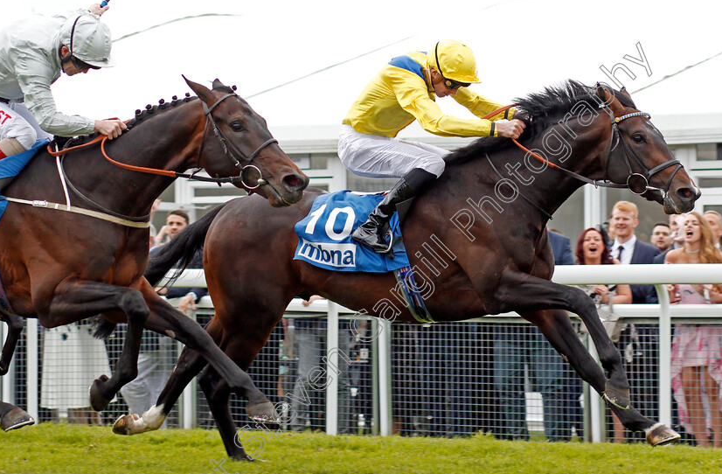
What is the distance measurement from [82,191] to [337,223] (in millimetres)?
1571

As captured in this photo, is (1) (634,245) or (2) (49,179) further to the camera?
(1) (634,245)

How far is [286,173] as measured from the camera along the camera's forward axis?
8649 mm

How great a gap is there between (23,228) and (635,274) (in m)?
3.75

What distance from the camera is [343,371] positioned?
41.1 feet

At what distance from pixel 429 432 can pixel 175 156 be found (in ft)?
12.5

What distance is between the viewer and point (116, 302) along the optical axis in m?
8.63

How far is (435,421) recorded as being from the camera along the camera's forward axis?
1222 cm

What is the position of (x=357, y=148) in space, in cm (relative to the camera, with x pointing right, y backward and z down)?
(-2, -1053, -51)

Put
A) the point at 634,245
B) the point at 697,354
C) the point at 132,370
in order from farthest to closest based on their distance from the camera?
the point at 634,245
the point at 697,354
the point at 132,370

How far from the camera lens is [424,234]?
9.91 metres

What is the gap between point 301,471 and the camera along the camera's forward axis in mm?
10289

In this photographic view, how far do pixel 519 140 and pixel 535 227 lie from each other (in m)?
0.61

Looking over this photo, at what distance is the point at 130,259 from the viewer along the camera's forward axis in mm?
9384

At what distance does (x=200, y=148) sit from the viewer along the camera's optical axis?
899 centimetres

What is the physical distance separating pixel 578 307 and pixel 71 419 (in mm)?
5689

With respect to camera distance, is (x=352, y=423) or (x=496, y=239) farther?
(x=352, y=423)

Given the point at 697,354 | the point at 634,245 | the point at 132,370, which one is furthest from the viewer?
the point at 634,245

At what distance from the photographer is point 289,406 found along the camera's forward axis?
12609 millimetres

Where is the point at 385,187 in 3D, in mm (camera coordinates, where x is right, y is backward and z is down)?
(219, -16844, -450)

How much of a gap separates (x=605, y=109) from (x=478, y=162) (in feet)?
2.73

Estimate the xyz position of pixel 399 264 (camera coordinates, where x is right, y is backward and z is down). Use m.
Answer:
(0.21, -9.87, 0.15)

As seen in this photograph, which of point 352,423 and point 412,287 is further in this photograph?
point 352,423
